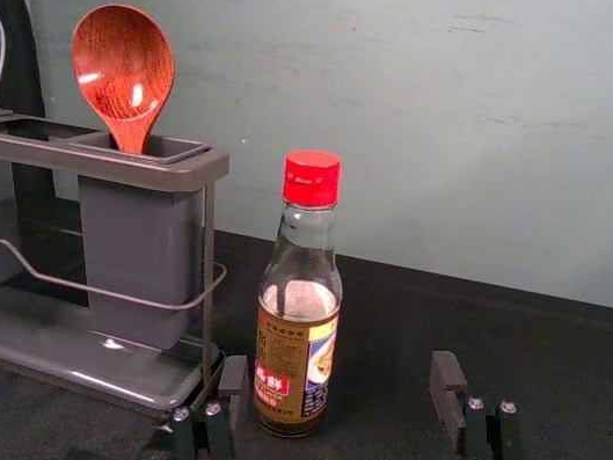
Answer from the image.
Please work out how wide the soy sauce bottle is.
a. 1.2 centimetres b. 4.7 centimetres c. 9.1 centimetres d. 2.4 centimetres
b. 4.7 centimetres
